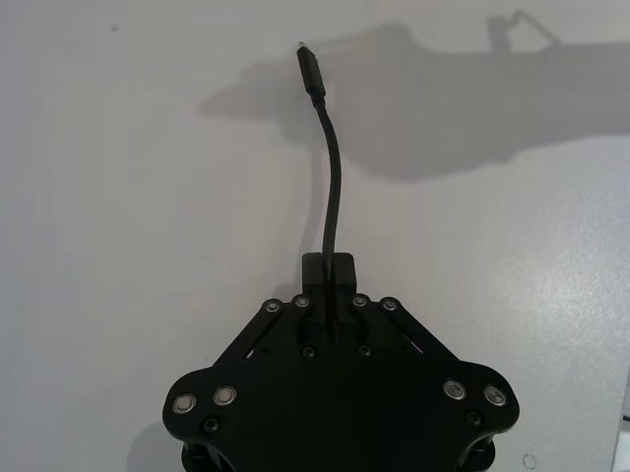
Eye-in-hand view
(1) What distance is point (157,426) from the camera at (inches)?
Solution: approx. 6.9in
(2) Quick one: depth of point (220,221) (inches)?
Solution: approx. 8.0in
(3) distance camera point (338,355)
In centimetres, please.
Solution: approx. 11.3cm
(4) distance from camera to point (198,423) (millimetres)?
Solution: approx. 95mm
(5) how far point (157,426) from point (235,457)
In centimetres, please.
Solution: approx. 10.6cm
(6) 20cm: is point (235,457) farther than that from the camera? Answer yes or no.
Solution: no
